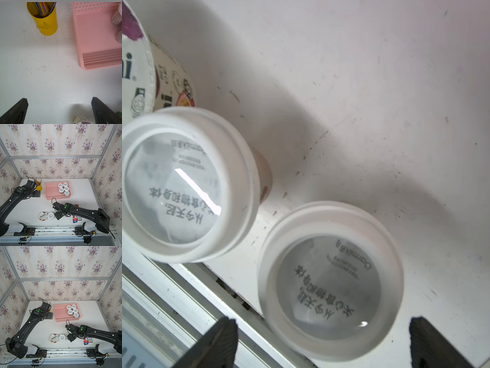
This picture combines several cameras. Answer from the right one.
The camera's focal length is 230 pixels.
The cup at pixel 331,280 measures 6.6 cm across.
